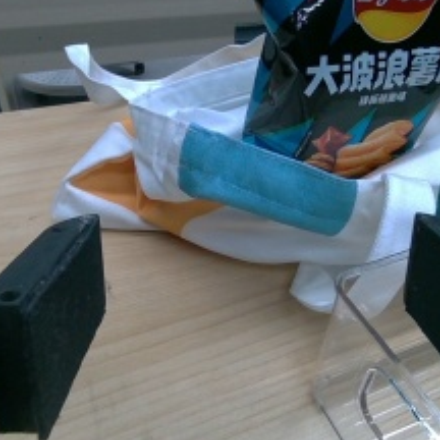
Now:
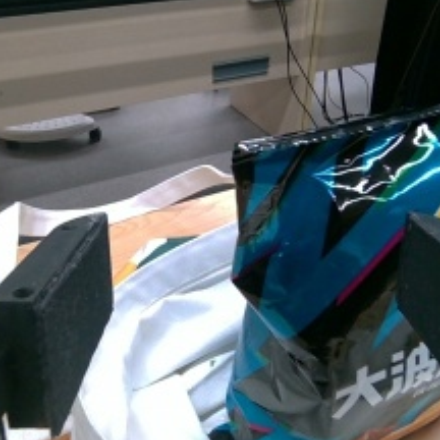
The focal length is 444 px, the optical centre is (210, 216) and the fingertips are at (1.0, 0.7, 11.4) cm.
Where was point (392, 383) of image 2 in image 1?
[343, 78]
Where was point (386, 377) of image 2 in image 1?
[339, 71]
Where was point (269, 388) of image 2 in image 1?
[267, 102]
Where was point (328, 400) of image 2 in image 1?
[301, 70]
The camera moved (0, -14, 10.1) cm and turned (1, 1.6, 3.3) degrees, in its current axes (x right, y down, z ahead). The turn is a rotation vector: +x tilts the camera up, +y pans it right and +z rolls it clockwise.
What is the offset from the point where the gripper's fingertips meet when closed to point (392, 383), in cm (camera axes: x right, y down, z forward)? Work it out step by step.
Same point in image 1: (343, 78)
Lens distortion: small
Without the rotation = (343, 78) rotated by (-1, -1.6, -3.3) degrees = (321, 81)
Parallax in y = 81 - 383 = -302 px
Pixels from centre = 81 - 216 = -135 px
Depth = (focal length * move down - pixels from centre * move ahead) / parallax = (444 * (-14) - (-135) * 10.1) / (-302) = (-6216 - (-1363.5)) / (-302) = -4852.5 / (-302) = 16.1 cm
Right of the camera = (x - centre x) * depth / focal length = (392 - 210) * 16.1 / 444 = 6.6 cm
Down from the camera = (y - centre y) * depth / focal length = (383 - 216) * 16.1 / 444 = 6.1 cm
Offset = (right, down, depth) - fingertips = (6.6, 6.1, 16.1) - (1.0, 0.7, 11.4) = (5.6, 5.4, 4.7) cm
Between the fingers? no
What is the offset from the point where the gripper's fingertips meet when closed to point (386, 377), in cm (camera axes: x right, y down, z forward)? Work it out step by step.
Same point in image 1: (339, 71)
Lens distortion: small
Without the rotation = (339, 71) rotated by (-1, -1.6, -3.3) degrees = (317, 74)
Parallax in y = 74 - 377 = -303 px
Pixels from centre = 74 - 216 = -142 px
Depth = (focal length * move down - pixels from centre * move ahead) / parallax = (444 * (-14) - (-142) * 10.1) / (-303) = (-6216 - (-1434.2)) / (-303) = -4781.8 / (-303) = 15.8 cm
Right of the camera = (x - centre x) * depth / focal length = (386 - 210) * 15.8 / 444 = 6.3 cm
Down from the camera = (y - centre y) * depth / focal length = (377 - 216) * 15.8 / 444 = 5.7 cm
Offset = (right, down, depth) - fingertips = (6.3, 5.7, 15.8) - (1.0, 0.7, 11.4) = (5.3, 5.0, 4.4) cm
Between the fingers? no
